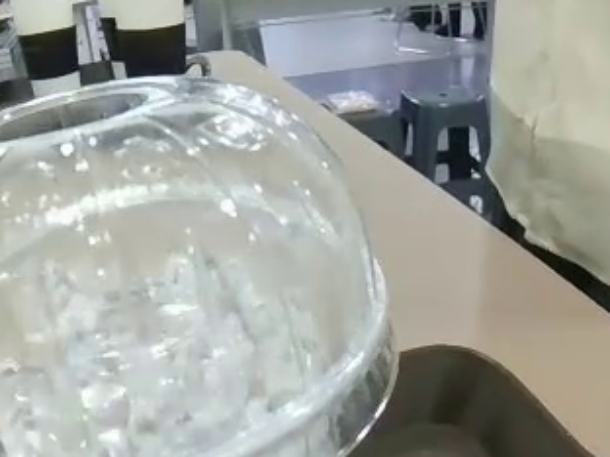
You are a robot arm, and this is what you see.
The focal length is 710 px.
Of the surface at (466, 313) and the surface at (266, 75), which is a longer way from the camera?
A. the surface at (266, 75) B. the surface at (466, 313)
A.
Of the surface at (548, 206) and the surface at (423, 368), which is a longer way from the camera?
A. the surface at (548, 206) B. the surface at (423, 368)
A.
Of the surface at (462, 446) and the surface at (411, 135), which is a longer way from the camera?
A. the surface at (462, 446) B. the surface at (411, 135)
B.
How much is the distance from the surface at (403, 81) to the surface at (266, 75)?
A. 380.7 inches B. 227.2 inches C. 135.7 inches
C.
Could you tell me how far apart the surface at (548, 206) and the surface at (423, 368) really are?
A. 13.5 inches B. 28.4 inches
A.
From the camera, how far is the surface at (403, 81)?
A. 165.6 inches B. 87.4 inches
A.
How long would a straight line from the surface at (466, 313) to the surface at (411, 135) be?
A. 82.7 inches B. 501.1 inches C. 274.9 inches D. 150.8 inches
A.
